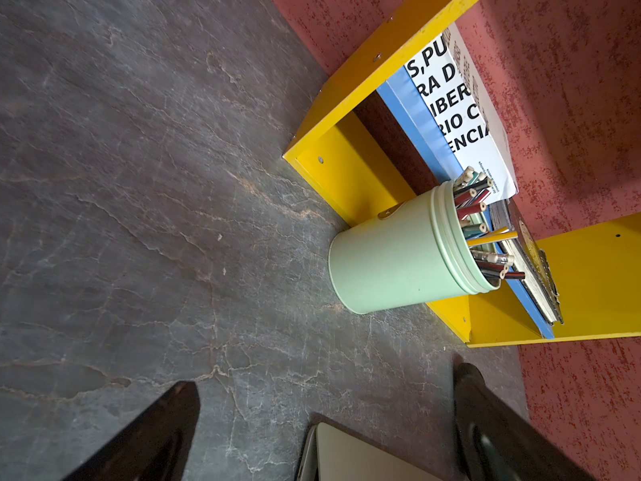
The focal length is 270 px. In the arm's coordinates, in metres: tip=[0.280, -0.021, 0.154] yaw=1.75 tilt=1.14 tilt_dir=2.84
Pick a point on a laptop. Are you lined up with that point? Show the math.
Laptop: at (360, 453)
Spot straight below the gripper: (178, 389)
Gap right in the image ~ 0.180 m
Gap up in the image ~ -0.056 m
Image right, in the arm's axes = (cos(yaw), sin(yaw)) = (cos(1.75), sin(1.75)) = (-0.178, 0.984)
Image up, in the arm's axes = (-sin(yaw), cos(yaw)) = (-0.984, -0.178)
Move = gap right * image right + gap up * image up = 0.180 * (-0.178, 0.984) + (-0.056) * (-0.984, -0.178) = (0.023, 0.187) m
Goal = tip + move = (0.280, -0.021) + (0.023, 0.187) = (0.303, 0.166) m
Distance to move = sqrt(0.023**2 + 0.187**2) = 0.188 m
Lined up (within 0.02 m)? 0.188 >= 0.02, so no
